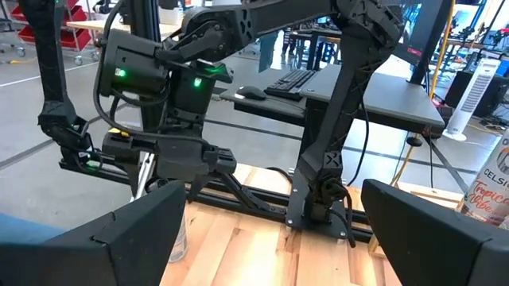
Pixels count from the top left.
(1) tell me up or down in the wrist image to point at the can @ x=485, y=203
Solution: Down
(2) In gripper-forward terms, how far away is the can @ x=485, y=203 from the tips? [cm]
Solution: Around 15.1 cm
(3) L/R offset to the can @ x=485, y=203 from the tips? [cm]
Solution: Right 25.4 cm
